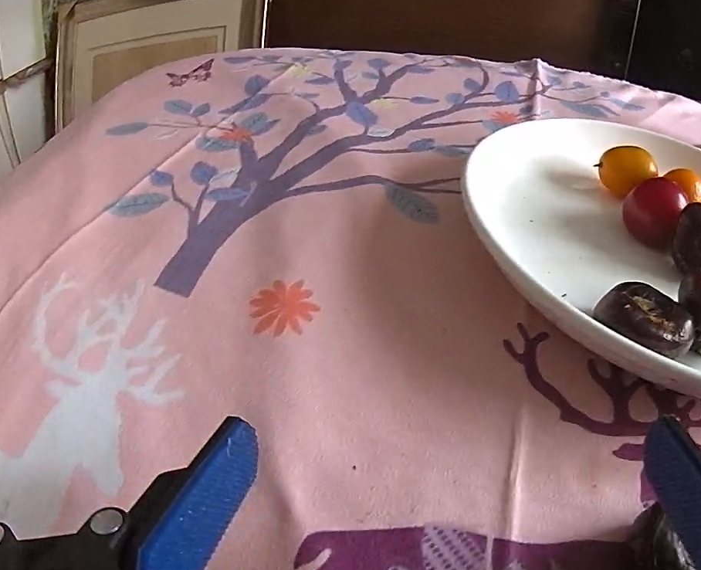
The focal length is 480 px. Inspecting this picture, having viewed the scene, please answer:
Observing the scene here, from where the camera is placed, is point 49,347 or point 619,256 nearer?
point 49,347

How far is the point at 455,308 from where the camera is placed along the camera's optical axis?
0.687ft

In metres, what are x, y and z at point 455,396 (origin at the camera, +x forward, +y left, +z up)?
(0.174, -0.039, -0.042)

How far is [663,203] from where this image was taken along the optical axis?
0.215 meters

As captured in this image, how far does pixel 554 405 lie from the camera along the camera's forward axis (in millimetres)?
167

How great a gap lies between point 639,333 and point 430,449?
8.9cm

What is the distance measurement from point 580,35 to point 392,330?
3.509 feet

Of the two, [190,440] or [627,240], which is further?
[627,240]

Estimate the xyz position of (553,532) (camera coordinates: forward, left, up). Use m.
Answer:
(0.130, -0.063, -0.082)

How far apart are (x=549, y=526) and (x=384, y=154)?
261 millimetres

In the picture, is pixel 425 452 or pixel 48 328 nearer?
pixel 425 452

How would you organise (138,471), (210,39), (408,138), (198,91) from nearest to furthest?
1. (138,471)
2. (408,138)
3. (198,91)
4. (210,39)

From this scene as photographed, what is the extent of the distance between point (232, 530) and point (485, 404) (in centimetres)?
10.3

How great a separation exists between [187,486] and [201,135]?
12.96 inches

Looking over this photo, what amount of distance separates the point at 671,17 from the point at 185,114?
1035 millimetres

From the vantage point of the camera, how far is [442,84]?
435 mm

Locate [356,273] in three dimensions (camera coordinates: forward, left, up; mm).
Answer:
(228, -3, 6)

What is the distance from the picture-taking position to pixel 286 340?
198 mm

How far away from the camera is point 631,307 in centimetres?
15.9

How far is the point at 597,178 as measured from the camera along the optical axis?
29.0 cm

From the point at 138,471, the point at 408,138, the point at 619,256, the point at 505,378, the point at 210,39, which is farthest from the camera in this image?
the point at 210,39

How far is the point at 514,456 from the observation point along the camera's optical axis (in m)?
0.152

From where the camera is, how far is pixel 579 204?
266mm
